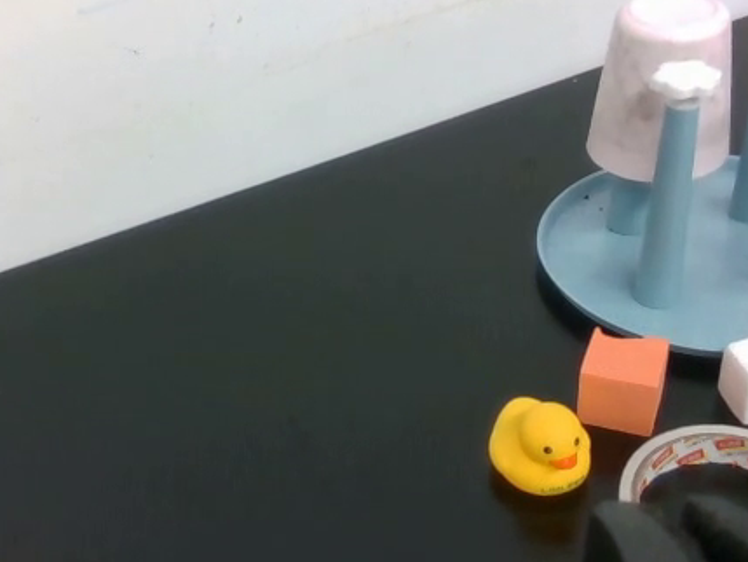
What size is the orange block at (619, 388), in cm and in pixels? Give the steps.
True size ≈ 4.6 cm
Edges: (612, 428), (629, 339)
Apparent size = √((629 - 612)² + (428 - 339)²) = 91 px
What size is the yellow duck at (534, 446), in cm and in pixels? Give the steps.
True size ≈ 4.7 cm
Edges: (490, 437), (591, 458)
Apparent size = √((591 - 490)² + (458 - 437)²) = 103 px
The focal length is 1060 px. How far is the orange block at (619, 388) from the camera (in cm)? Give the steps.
Depth = focal length × true size / apparent size = 1060 × 4.6 / 91 = 53.6 cm
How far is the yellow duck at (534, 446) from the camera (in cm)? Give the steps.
Depth = focal length × true size / apparent size = 1060 × 4.7 / 103 = 48.4 cm
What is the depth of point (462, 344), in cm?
59.7
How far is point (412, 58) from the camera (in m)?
0.762
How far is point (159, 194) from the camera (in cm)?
72.7
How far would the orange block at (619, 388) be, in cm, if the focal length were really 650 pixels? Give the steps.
Depth = focal length × true size / apparent size = 650 × 4.6 / 91 = 32.9 cm
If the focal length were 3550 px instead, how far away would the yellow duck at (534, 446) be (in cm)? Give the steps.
Depth = focal length × true size / apparent size = 3550 × 4.7 / 103 = 162.0 cm
